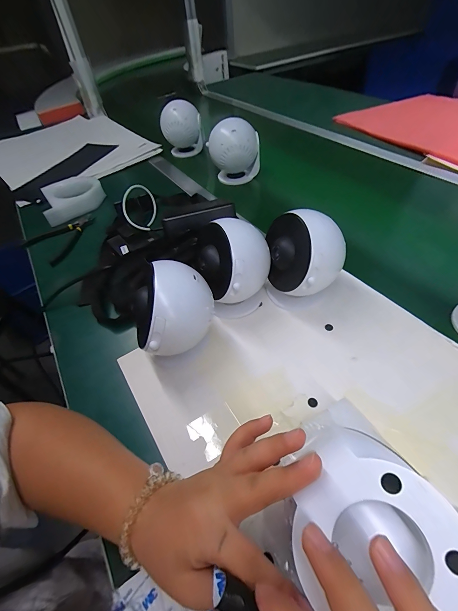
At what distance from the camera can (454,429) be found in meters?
0.292

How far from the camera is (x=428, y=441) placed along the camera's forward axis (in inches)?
11.39

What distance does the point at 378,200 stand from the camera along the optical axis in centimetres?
144.4

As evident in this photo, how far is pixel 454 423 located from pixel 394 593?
23.9 cm

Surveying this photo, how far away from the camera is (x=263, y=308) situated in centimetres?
41.5

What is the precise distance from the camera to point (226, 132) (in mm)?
599

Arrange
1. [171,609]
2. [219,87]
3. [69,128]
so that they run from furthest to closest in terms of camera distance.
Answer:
[219,87], [69,128], [171,609]

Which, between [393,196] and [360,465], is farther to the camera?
[393,196]

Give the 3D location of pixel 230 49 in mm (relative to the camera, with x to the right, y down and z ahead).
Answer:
(9, -1488, 1696)

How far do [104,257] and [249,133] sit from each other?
1.275 feet

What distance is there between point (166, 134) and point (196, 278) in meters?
0.628

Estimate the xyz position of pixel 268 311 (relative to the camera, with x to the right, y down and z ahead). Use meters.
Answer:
(0.056, 0.009, 0.412)

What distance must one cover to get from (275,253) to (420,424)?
244 mm

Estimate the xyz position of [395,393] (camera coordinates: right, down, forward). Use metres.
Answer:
(0.183, 0.096, 0.320)

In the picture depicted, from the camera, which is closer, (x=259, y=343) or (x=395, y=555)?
(x=395, y=555)

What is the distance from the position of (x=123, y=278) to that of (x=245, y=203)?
1142 mm

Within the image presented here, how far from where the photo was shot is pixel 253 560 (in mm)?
159

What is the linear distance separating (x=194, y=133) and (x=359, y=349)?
733 mm

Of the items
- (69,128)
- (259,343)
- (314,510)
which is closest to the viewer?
(314,510)

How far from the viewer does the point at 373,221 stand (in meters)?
1.505

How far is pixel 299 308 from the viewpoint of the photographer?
0.412m

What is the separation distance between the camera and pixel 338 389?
0.328m

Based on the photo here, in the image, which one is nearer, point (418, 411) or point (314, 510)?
point (314, 510)
